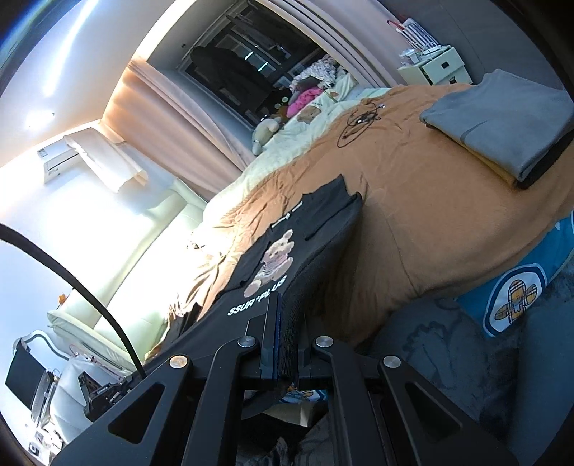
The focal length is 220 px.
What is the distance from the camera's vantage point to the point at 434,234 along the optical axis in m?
0.245

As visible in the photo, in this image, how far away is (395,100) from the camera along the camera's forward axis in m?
0.699

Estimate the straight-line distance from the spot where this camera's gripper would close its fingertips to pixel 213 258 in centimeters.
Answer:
119.7

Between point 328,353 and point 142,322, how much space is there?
1.441 m

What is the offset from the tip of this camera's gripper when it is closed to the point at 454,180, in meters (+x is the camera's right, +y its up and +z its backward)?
(0.252, 0.134, -0.138)

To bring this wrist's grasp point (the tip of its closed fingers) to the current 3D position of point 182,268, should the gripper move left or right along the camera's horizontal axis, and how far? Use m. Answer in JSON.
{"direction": "left", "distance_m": 0.622}

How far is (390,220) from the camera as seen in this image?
1.076 feet

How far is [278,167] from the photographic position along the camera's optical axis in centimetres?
132.4

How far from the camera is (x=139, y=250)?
4.812 feet

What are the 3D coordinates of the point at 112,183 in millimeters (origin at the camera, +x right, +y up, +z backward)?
(-1407, 500, -1390)

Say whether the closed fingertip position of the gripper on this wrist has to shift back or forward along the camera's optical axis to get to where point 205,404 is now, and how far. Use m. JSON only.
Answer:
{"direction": "back", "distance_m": 0.078}

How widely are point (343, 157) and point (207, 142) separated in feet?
5.389

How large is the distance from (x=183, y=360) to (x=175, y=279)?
4.272ft

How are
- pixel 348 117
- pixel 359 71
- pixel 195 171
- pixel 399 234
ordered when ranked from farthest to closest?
pixel 195 171, pixel 359 71, pixel 348 117, pixel 399 234

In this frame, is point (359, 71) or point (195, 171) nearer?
point (359, 71)

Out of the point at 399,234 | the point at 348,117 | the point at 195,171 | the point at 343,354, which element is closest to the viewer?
the point at 343,354

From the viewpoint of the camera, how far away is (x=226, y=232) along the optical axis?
1.447 m

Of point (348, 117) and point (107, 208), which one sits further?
point (107, 208)

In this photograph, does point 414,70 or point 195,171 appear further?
point 195,171

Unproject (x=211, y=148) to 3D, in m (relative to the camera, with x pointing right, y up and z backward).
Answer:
(-0.703, 0.911, -1.927)

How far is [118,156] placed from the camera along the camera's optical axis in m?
1.585

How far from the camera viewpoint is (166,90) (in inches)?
59.27

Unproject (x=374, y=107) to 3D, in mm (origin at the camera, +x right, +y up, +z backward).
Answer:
(394, 624, -838)

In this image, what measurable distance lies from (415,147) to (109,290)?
5.466 ft

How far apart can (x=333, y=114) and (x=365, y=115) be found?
1.105 feet

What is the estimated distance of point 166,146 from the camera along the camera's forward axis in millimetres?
1920

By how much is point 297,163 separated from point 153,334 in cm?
131.4
